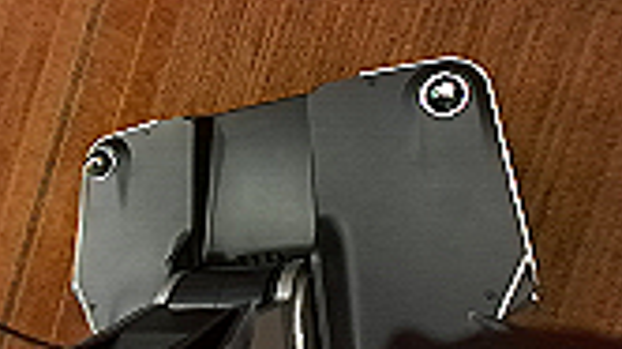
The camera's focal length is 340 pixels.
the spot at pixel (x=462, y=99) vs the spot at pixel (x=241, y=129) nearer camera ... The spot at pixel (x=462, y=99)
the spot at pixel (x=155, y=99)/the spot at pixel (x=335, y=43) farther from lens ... The spot at pixel (x=155, y=99)
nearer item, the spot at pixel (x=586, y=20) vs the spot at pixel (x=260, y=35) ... The spot at pixel (x=586, y=20)
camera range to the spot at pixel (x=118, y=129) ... 0.894 m
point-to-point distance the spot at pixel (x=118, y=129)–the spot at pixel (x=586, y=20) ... 1.065 m
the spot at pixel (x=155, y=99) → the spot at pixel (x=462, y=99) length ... 0.748 m
